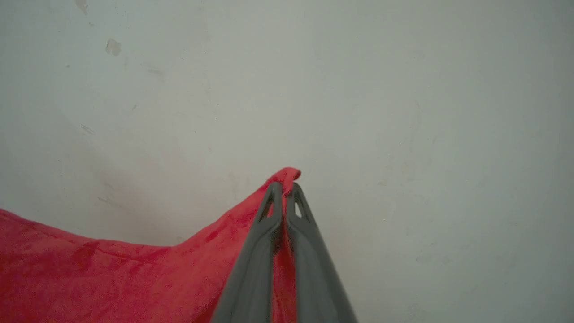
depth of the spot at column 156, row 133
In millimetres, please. 254 mm
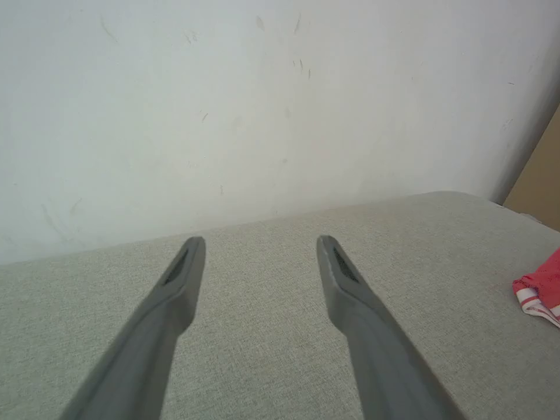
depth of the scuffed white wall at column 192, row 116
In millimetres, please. 430 mm
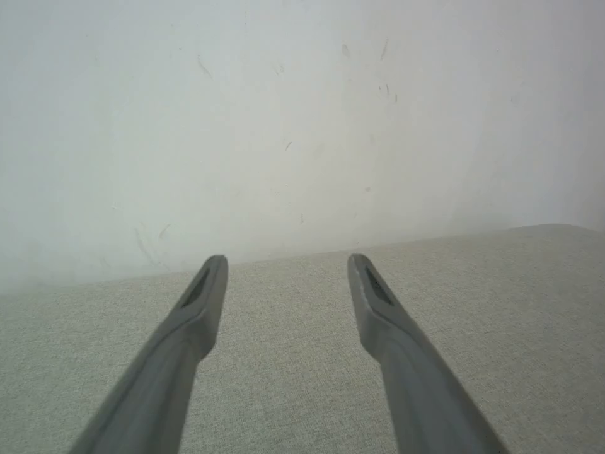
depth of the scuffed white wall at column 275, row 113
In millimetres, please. 455 mm
